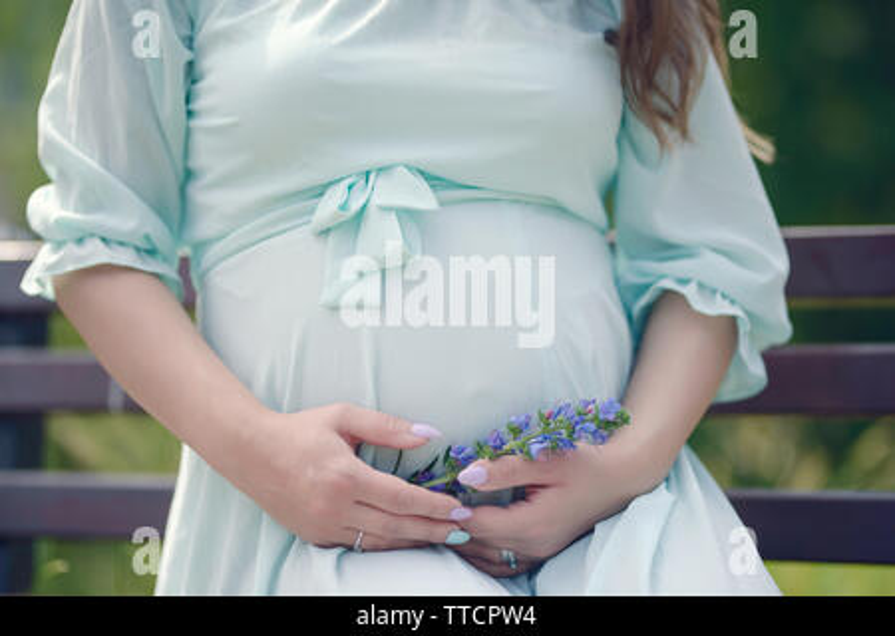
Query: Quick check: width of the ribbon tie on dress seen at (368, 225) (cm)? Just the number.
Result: 8.1
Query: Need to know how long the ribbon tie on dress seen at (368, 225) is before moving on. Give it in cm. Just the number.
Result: 12.0
